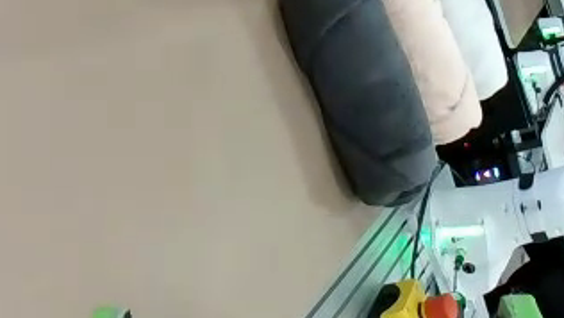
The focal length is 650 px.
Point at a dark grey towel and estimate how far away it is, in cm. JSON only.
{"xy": [345, 43], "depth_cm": 48.5}
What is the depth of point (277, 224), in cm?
43.5
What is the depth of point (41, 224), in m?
0.274
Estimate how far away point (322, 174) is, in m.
0.503
